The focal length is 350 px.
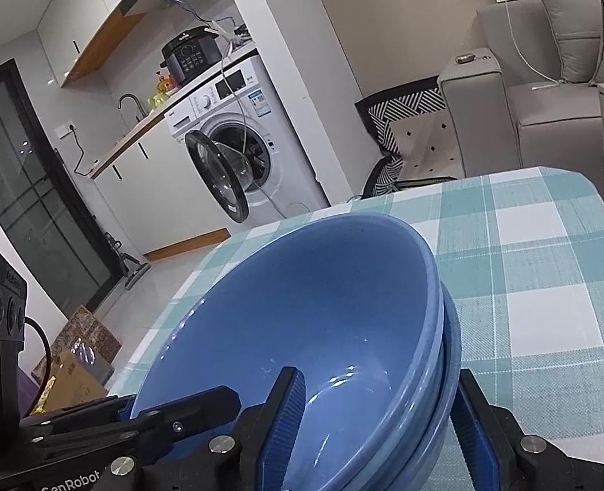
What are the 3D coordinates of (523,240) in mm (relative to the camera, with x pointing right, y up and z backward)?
(229, 10, -317)

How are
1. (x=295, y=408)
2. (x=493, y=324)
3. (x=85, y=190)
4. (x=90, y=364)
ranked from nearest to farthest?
(x=295, y=408) < (x=493, y=324) < (x=90, y=364) < (x=85, y=190)

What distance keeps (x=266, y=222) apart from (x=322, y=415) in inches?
62.39

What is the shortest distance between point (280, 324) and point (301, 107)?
1.289 meters

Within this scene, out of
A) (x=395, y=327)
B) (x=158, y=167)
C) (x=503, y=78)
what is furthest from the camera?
(x=158, y=167)

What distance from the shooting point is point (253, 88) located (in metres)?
1.336

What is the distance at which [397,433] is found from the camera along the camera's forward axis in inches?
3.01

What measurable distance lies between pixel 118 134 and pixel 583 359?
312.6 centimetres

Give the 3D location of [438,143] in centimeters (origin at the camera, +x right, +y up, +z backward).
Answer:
(69.1, 55.5, -170.1)

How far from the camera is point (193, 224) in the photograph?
86.23 inches

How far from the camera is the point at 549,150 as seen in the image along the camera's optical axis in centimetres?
80.0

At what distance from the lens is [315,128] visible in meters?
1.389

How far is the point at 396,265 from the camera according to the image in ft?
0.513

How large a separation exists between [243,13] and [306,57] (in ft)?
1.094

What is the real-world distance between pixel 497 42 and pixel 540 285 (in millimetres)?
1415

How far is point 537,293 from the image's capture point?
25.4cm

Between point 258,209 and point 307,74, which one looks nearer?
point 307,74

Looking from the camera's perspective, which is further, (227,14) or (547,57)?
(227,14)

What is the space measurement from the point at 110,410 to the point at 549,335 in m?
0.314

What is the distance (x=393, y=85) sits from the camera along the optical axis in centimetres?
163.7

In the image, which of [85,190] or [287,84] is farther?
[85,190]

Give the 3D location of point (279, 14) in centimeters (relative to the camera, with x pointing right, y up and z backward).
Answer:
(-14.1, 92.5, -119.0)

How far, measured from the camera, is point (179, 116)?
5.129ft
